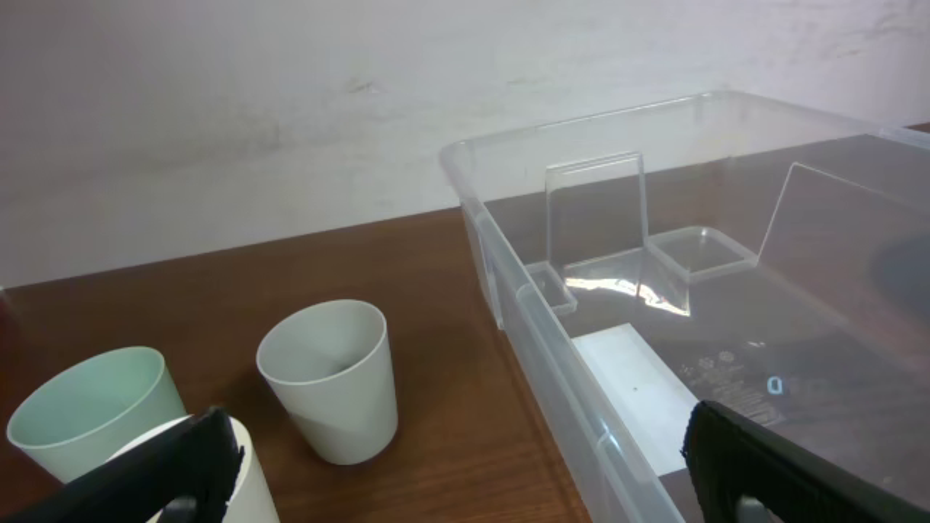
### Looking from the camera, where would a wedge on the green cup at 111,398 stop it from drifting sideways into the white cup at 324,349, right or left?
Right.

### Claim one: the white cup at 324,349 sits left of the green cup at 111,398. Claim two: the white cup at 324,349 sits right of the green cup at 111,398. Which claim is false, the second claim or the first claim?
The first claim.

